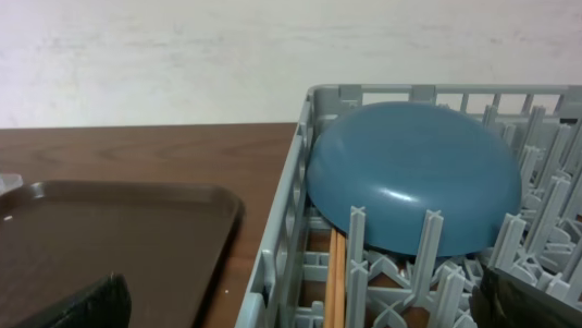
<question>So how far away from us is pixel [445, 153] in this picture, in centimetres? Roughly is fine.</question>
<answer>I'd estimate 29 centimetres.</answer>
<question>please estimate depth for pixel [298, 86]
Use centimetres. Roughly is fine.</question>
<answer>Roughly 58 centimetres from the viewpoint.</answer>
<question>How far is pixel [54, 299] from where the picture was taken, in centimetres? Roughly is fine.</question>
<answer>I'd say 30 centimetres.</answer>
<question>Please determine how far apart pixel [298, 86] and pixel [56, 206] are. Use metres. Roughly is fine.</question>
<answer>Around 0.38 metres, point to point.</answer>
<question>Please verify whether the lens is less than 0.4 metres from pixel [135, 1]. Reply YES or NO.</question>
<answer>NO</answer>
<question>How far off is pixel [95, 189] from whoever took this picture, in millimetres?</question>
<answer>Pixel [95, 189] sits about 439 millimetres away.</answer>
